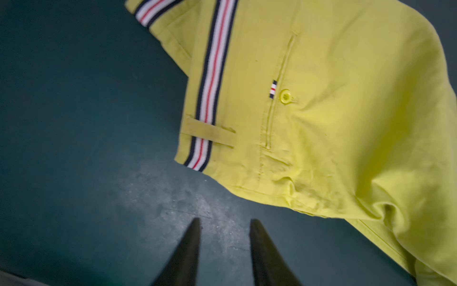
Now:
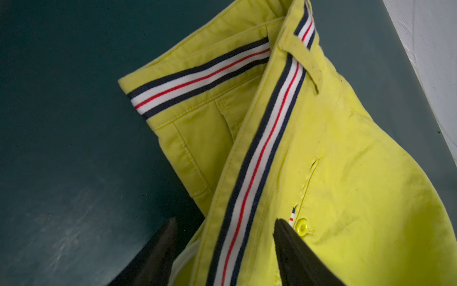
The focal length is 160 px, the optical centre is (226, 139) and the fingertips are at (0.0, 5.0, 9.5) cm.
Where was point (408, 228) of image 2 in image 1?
[399, 82]
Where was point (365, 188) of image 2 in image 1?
[353, 57]
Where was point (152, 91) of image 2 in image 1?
[147, 6]
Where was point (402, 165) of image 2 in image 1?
[403, 24]
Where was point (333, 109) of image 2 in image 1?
out of view
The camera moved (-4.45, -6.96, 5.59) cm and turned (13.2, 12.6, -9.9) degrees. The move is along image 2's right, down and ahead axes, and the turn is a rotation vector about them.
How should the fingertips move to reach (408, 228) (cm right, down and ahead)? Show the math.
Same point in image 1: (399, 82)
Lens distortion: small, but non-square pixels can throw off triangulation
Depth ≈ 19.0 cm
Right of the camera ≈ 21.7 cm
Down from the camera ≈ 9.9 cm
From the fingertips = (right, down, depth) − fingertips = (21.7, 9.9, 19.0) − (0.0, 5.0, 9.5) = (21.7, 4.9, 9.5) cm
Between the fingers? no
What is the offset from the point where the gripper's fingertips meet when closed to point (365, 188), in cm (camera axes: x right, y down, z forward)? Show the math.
Same point in image 1: (353, 57)
Lens distortion: small, but non-square pixels can throw off triangulation
Depth ≈ 18.6 cm
Right of the camera ≈ 16.1 cm
Down from the camera ≈ 5.4 cm
From the fingertips = (right, down, depth) − fingertips = (16.1, 5.4, 18.6) − (0.0, 5.0, 9.5) = (16.1, 0.4, 9.1) cm
Between the fingers? no
